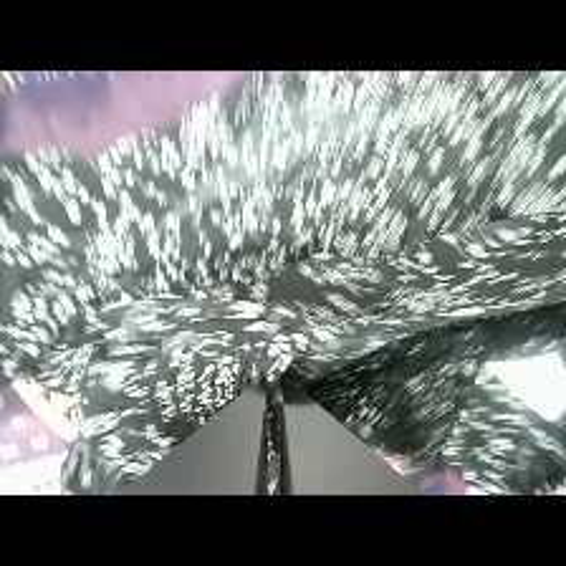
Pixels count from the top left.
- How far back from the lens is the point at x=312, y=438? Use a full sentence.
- The z-distance from the camera to the point at x=312, y=438 is 12.4 cm.
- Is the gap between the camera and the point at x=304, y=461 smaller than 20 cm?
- yep
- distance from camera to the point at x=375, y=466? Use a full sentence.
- Relative to the camera, the point at x=375, y=466 sits at a depth of 11.1 cm.
